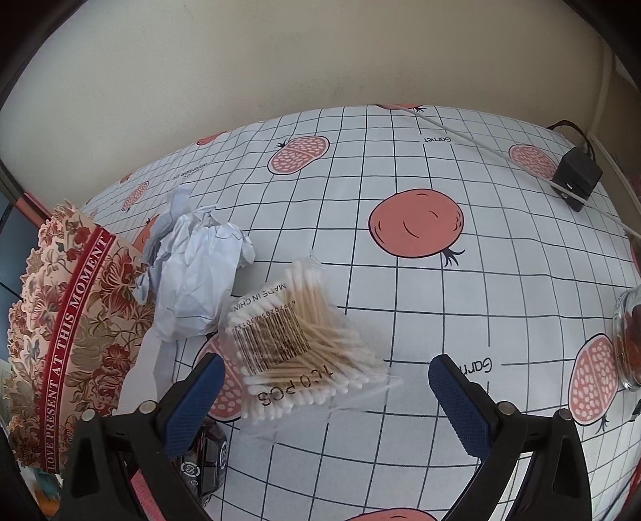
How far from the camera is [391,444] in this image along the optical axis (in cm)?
10.6

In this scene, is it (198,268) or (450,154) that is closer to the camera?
(198,268)

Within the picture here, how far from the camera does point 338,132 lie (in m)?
0.235

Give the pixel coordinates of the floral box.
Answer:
(68,321)

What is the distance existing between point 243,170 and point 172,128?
1.060ft

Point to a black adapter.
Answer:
[577, 176]

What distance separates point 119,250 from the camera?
13.7 cm

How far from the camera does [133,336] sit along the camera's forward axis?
6.23 inches

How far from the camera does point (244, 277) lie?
174 mm

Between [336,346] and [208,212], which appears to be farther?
[208,212]

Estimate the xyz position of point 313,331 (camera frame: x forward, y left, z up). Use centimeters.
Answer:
(11.7, 0.5, -2.3)

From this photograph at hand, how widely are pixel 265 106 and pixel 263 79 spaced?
0.170 feet

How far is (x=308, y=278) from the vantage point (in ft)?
0.431

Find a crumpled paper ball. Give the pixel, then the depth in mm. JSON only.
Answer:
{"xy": [196, 277], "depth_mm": 117}

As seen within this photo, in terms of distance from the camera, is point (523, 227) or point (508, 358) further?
point (523, 227)

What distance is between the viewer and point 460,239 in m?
0.148

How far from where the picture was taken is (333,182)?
196 mm

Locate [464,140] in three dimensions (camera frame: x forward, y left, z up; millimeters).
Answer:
(192, -142, 146)

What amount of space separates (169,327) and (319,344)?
0.301 ft

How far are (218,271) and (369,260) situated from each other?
0.093m

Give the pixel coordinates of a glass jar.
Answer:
[629,341]
